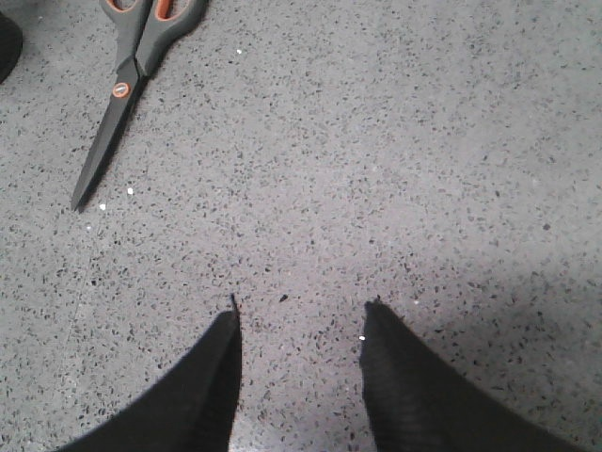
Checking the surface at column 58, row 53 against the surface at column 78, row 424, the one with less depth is the surface at column 78, row 424.
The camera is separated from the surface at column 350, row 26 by 29 cm.
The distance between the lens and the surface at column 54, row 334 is 24 cm.
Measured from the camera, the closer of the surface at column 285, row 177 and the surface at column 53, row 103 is the surface at column 285, row 177.
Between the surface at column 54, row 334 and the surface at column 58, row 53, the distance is 20 cm.
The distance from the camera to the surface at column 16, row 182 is 29 cm.
